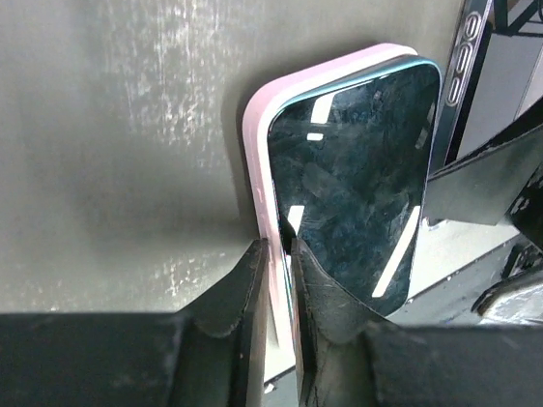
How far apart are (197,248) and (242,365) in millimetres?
84

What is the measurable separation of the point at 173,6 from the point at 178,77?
1.8 cm

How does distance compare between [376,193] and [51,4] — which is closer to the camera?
[51,4]

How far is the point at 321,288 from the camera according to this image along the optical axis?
0.308ft

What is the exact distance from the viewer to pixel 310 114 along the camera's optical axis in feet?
0.392

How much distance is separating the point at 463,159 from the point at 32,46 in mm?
175

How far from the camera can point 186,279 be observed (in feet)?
0.463

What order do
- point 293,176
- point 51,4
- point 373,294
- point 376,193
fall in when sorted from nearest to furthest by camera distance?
point 51,4 → point 293,176 → point 376,193 → point 373,294

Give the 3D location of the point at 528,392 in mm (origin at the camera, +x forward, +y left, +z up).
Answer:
(30, -21, -15)

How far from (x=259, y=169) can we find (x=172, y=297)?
59 millimetres

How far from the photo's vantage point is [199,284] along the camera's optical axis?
0.146 metres

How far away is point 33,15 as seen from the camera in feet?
0.263

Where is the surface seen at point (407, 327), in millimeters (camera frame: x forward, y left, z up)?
(34, -12, -11)

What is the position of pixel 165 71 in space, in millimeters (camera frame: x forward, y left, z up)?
(102, 29, 36)

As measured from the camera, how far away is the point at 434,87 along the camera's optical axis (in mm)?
137

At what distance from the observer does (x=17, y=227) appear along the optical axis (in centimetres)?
9.8

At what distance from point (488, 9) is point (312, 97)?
10.2cm

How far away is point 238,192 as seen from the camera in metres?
0.137

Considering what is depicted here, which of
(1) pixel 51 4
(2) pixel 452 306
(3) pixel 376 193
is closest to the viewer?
(1) pixel 51 4

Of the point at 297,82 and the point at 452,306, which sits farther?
the point at 452,306

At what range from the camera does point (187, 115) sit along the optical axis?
0.365ft

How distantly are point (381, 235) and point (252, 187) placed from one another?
0.069 meters

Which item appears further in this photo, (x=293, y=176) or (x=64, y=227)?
(x=293, y=176)
